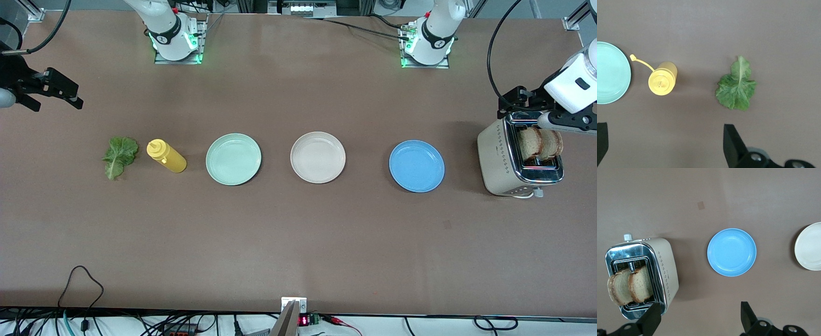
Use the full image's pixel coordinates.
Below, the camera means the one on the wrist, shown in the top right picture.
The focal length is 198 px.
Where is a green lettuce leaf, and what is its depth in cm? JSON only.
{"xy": [736, 90], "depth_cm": 60.4}
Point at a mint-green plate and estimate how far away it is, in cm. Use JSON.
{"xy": [599, 73], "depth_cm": 63.2}
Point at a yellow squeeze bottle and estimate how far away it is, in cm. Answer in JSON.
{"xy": [661, 79], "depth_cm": 45.3}
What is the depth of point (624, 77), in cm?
62.6
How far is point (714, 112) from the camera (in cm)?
63.3
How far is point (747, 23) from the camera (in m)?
0.598
